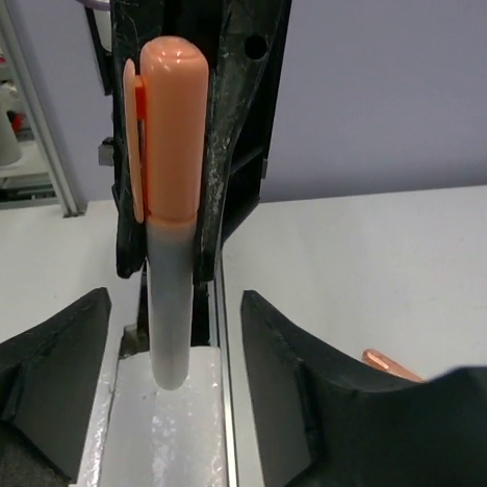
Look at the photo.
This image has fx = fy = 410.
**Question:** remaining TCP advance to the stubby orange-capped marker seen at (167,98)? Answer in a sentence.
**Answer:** The stubby orange-capped marker seen at (167,98) lies ahead of the gripper tips, along the gripper axis, by 1.6 centimeters.

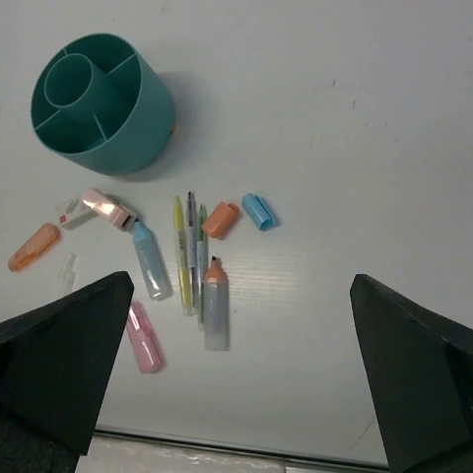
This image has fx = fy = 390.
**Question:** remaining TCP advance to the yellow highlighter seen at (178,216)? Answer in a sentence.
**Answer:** The yellow highlighter seen at (178,216) lies ahead of the gripper tips, along the gripper axis, by 23.4 centimeters.

